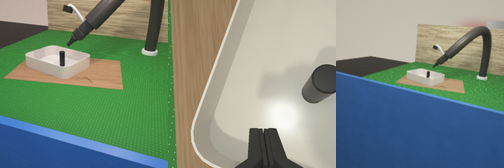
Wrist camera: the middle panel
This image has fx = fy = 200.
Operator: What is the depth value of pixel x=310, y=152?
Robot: The depth is 8.9 inches.
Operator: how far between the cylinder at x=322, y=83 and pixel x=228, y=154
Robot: Around 5.3 inches, point to point.
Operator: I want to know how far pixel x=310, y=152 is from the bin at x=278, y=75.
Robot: About 3.7 inches.
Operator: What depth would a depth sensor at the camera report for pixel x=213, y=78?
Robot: Roughly 8.2 inches.
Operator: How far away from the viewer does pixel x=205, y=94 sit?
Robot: Its depth is about 7.9 inches.
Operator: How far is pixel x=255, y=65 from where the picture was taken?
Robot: The depth is 10.0 inches.
